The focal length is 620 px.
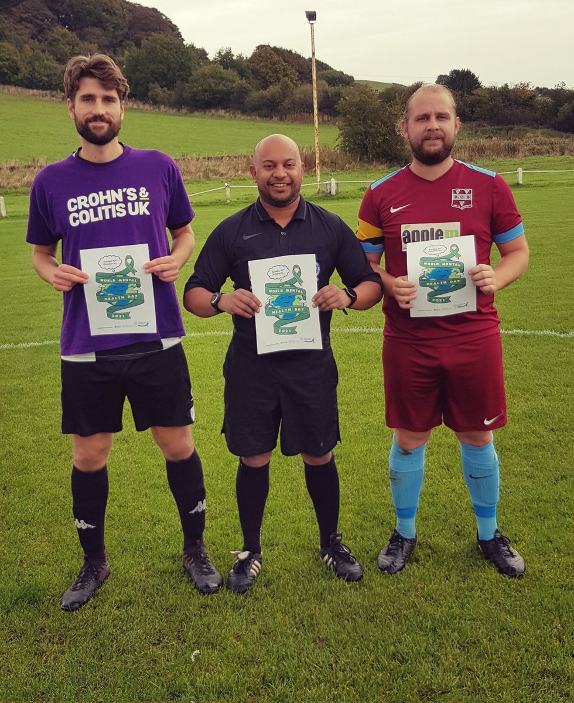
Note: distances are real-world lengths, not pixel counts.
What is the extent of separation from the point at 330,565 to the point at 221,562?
1.84 ft

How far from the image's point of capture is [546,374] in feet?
17.9

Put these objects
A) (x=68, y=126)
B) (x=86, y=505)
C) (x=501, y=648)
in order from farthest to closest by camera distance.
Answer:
(x=68, y=126)
(x=86, y=505)
(x=501, y=648)

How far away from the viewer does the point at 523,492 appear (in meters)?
3.59

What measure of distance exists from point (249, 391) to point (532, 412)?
2.89 m

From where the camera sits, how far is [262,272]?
8.20 ft

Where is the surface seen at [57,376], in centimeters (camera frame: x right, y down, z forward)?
(-225, 25, 604)

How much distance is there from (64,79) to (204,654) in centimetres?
237

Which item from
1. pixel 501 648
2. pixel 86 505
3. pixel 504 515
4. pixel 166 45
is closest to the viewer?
pixel 501 648

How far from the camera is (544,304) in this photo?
7562mm

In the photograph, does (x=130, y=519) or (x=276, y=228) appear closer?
(x=276, y=228)

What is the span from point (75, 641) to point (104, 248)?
5.41 feet

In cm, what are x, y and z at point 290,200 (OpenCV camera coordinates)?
(2, -62, 252)

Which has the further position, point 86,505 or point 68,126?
point 68,126

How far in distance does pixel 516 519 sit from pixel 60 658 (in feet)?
7.69

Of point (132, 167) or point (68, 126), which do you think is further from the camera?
point (68, 126)

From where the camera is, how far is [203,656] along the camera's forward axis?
2.48 meters

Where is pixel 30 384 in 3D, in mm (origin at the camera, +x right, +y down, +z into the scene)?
(-2449, 311, 5879)

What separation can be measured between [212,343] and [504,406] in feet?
14.8

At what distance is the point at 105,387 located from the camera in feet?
8.68

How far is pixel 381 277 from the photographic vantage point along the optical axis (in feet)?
9.07

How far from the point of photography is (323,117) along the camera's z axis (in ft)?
179

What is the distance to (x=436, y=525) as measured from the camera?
131 inches
